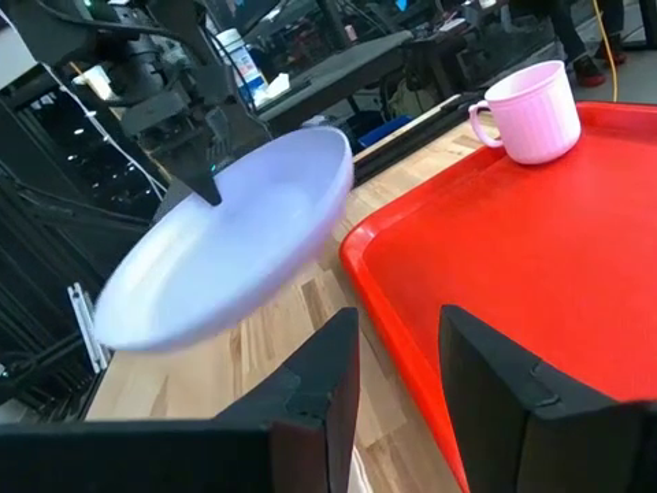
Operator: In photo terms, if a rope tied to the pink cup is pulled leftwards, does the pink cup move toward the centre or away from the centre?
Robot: toward the centre
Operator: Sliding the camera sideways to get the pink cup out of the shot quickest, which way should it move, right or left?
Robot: left
